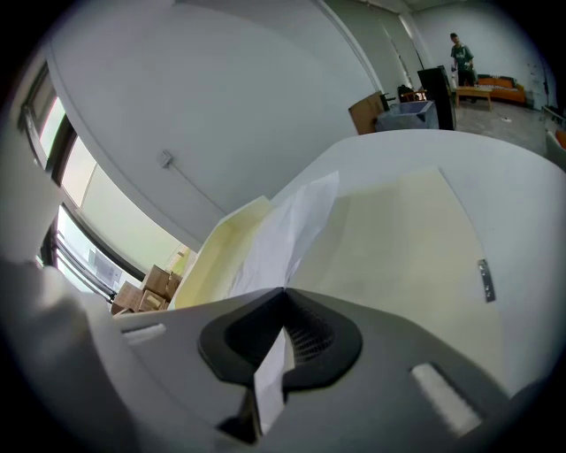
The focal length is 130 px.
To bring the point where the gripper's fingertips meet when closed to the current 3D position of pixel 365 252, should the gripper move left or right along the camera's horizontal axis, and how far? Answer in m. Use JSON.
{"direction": "right", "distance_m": 0.099}

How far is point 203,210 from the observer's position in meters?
0.82

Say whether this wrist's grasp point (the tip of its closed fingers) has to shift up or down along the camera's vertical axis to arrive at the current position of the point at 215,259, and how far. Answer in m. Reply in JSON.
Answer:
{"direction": "down", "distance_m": 0.048}

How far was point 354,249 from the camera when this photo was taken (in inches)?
5.90

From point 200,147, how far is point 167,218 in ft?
1.69

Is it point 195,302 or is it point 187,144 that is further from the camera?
point 187,144

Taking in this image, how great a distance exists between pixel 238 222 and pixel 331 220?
0.25 meters

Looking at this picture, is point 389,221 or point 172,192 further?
point 172,192

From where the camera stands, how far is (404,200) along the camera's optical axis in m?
0.14

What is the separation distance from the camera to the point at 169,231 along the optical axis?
0.75 meters

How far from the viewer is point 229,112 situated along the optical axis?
0.64 meters

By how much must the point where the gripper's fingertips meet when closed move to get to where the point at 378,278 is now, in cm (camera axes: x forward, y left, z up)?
(0.5, -10.0, -0.1)

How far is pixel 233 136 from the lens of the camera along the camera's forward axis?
71.5cm

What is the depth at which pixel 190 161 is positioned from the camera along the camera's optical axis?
674 mm

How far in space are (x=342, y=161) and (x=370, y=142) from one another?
97 mm

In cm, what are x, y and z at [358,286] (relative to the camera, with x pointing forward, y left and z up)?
(12.0, -7.5, -6.4)

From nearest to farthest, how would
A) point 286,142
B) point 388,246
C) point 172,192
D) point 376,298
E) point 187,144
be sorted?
point 376,298 → point 388,246 → point 187,144 → point 172,192 → point 286,142

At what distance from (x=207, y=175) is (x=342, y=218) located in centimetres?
85.5

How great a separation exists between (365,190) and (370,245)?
10.3cm

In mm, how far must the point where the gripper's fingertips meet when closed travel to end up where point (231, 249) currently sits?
274

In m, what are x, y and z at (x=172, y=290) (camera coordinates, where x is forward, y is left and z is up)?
(0.864, 0.951, -0.566)

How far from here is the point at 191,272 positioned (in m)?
0.28

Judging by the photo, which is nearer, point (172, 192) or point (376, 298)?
point (376, 298)

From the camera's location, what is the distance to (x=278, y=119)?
0.76 meters

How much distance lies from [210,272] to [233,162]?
2.319ft

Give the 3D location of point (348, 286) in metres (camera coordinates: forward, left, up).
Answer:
(0.126, -0.067, -0.066)

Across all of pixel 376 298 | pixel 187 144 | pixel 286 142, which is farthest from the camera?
pixel 286 142
